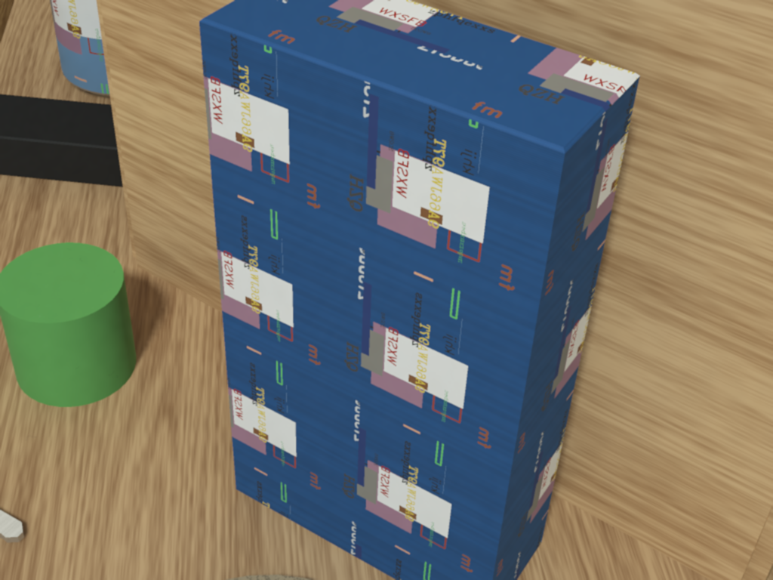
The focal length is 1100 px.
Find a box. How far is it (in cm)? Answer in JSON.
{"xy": [405, 269], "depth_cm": 26.4}
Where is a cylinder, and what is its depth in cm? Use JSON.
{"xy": [67, 323], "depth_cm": 36.8}
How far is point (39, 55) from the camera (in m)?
0.583
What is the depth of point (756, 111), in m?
0.255
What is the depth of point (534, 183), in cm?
22.8
